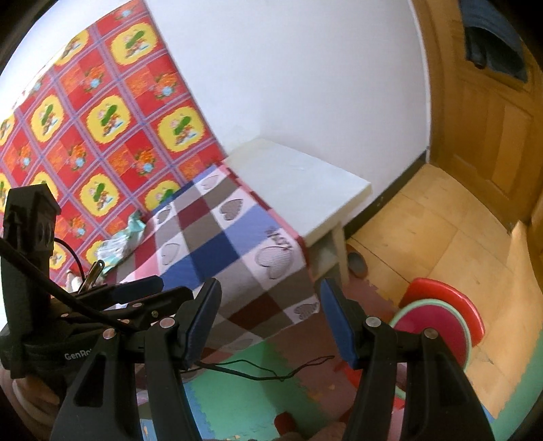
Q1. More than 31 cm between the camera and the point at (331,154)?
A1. yes

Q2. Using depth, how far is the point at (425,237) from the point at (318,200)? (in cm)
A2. 96.3

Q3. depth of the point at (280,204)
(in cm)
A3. 33.2

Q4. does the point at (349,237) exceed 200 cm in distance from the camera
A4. no

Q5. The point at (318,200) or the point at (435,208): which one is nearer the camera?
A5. point at (318,200)

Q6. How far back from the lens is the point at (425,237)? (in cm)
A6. 90.1

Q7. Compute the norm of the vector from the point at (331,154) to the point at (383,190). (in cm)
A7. 52.5

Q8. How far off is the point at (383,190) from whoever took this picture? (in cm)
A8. 106.3

